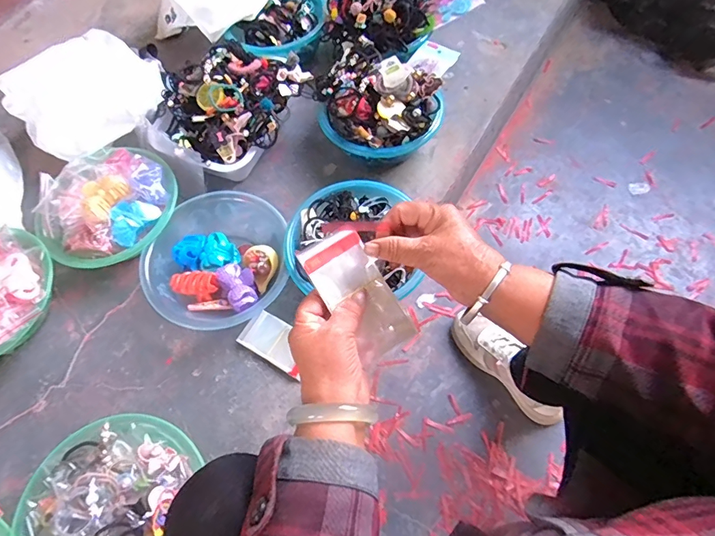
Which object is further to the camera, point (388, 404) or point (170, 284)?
point (388, 404)

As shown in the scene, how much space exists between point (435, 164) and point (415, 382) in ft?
1.373

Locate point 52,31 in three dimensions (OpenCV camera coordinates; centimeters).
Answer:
(-78.5, -60.8, 107.4)

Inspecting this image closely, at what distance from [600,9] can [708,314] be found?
130.0 centimetres

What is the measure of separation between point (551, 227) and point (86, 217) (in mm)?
922

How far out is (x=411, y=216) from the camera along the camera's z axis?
0.394 meters

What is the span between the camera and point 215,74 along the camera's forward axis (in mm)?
762

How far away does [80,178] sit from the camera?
72.7 centimetres

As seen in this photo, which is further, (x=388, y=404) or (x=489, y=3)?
(x=489, y=3)

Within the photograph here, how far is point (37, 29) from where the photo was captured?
1071mm

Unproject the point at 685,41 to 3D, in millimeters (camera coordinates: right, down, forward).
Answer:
(860, -596, 1201)

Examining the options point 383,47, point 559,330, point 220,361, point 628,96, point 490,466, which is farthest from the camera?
point 628,96

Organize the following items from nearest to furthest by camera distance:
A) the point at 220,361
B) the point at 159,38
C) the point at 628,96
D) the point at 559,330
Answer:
the point at 559,330 → the point at 220,361 → the point at 159,38 → the point at 628,96

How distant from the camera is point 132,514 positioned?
1.683ft

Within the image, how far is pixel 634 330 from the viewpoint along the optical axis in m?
0.326

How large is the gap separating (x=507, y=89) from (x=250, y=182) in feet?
1.844

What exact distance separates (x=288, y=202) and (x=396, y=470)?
1.713ft

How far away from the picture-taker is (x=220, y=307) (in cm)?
70.0

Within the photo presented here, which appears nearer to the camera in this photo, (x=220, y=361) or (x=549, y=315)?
(x=549, y=315)

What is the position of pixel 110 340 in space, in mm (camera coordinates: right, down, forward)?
(-405, 119, 691)

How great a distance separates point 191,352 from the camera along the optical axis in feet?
2.246

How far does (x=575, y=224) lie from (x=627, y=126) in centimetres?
33.7

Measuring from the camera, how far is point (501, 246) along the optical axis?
971mm
